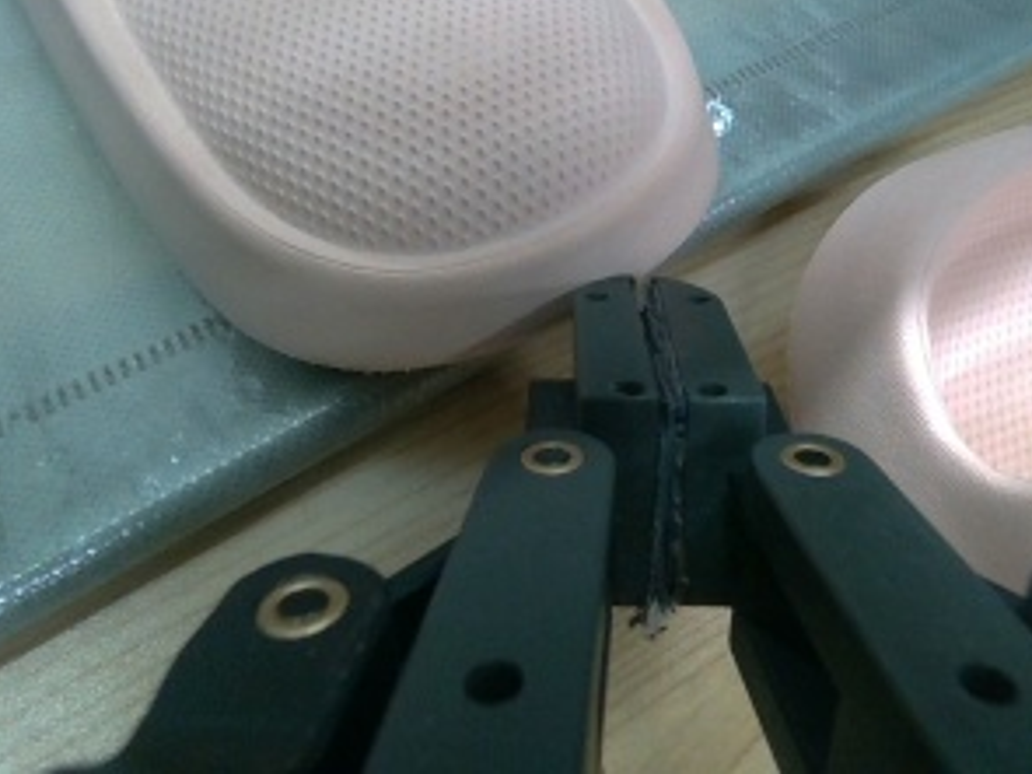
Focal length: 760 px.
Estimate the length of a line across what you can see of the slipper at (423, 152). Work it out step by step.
Actual size: about 9.0 cm
Edges: (103, 152), (715, 152)
Size in the image = 715 - 103 = 612 px
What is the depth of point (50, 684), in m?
0.10
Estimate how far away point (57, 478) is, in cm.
10.7
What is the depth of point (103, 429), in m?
0.11
